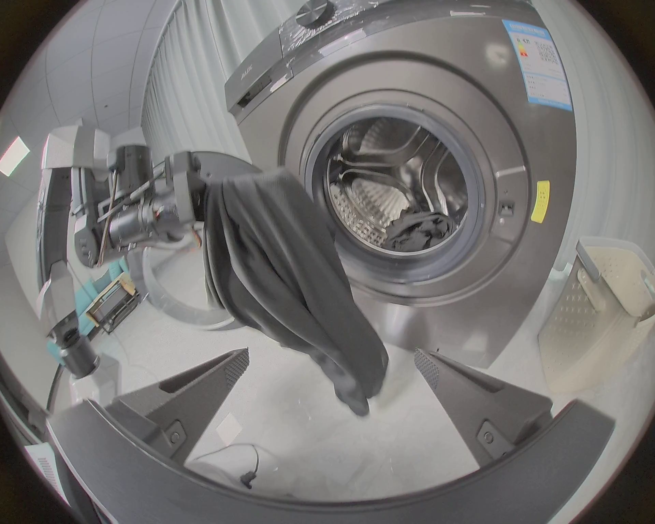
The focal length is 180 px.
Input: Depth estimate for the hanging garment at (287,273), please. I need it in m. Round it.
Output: 0.19
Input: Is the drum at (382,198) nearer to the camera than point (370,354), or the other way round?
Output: point (370,354)
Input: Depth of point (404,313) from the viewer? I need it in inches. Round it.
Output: 15
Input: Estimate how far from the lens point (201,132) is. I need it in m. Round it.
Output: 1.12
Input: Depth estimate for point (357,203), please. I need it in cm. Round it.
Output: 62
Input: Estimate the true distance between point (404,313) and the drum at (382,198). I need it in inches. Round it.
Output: 15
